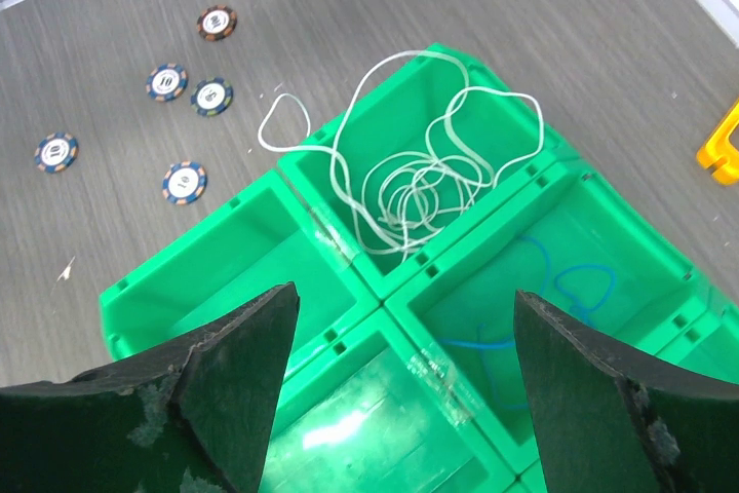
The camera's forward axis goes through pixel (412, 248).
(1) Where does the small round chip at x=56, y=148 lie, in cm, relative to the point between the gripper's closed fingertips? Use camera axes x right, y down, z forward.
Solution: (-33.1, -11.0, 26.3)
